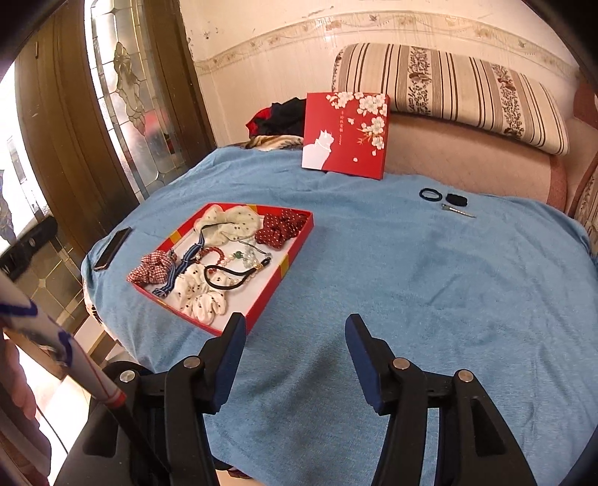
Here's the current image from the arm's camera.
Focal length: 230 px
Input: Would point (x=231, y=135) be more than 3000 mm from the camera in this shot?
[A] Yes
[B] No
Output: B
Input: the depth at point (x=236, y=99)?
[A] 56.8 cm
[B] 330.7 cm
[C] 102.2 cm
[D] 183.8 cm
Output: C
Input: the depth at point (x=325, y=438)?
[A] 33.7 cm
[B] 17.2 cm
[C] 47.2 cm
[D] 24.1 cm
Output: B
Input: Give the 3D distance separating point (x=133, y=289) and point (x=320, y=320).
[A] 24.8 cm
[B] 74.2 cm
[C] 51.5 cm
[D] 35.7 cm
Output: D
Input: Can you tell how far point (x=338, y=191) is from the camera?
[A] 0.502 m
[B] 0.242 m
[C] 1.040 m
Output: A
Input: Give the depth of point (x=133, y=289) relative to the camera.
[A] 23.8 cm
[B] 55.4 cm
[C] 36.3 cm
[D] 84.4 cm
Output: C
